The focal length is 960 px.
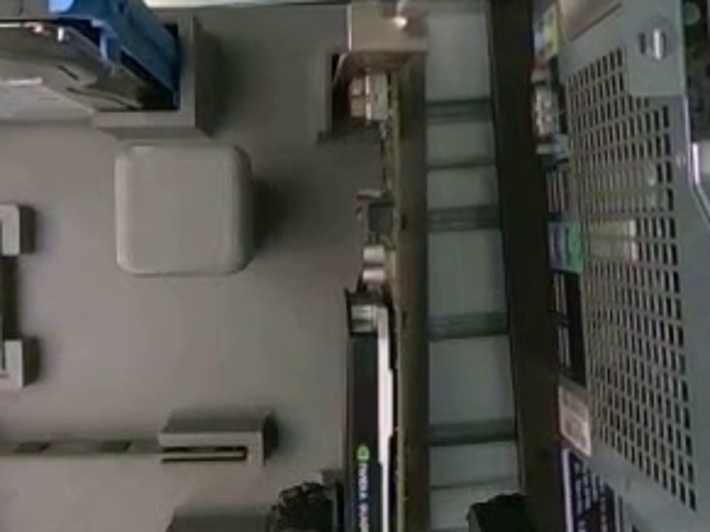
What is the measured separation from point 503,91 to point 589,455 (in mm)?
127

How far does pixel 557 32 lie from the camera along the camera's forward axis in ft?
1.008

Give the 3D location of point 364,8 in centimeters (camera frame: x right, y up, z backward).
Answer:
(0.2, 6.1, -22.7)

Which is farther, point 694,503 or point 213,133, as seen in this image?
point 213,133

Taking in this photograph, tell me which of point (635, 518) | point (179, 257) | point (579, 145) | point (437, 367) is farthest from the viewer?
point (437, 367)

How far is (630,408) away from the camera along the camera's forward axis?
0.862 ft

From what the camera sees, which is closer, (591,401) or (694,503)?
(694,503)

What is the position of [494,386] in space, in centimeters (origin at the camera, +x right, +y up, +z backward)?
(5.2, -4.5, -35.9)

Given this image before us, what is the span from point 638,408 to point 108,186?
200 millimetres

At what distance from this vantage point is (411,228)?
27.9cm

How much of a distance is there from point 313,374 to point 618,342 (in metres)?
0.124

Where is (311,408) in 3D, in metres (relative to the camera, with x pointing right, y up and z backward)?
(-0.016, -0.052, -0.354)

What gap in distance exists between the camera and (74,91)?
0.871 ft

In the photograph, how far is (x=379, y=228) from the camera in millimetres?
280

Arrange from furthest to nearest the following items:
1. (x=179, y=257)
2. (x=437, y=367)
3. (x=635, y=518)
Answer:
(x=437, y=367) → (x=635, y=518) → (x=179, y=257)

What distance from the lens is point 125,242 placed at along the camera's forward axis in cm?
21.0

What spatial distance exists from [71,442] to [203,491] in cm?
5.1

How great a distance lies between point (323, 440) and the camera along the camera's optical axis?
355mm

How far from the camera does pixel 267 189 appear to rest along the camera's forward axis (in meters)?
0.350

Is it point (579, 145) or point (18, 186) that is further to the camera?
point (18, 186)

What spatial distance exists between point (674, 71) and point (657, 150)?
26mm

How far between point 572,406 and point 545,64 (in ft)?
0.379

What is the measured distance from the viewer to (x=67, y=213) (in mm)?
348
